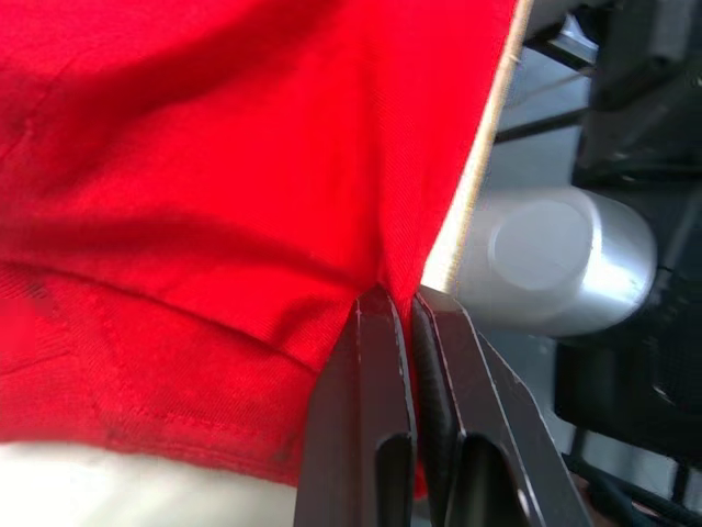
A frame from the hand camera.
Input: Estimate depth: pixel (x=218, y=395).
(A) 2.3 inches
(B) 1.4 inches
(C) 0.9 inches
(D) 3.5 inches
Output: (D)
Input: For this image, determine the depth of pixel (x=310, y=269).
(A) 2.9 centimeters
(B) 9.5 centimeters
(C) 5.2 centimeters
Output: (B)
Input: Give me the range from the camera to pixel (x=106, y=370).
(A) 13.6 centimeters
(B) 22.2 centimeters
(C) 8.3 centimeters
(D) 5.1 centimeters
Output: (C)
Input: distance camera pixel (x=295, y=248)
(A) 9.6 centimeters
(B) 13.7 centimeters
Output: (A)
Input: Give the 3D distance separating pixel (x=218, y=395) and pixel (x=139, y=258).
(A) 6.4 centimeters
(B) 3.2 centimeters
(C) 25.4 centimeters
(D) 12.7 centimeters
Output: (B)
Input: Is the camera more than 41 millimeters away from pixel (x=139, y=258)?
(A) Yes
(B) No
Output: (A)
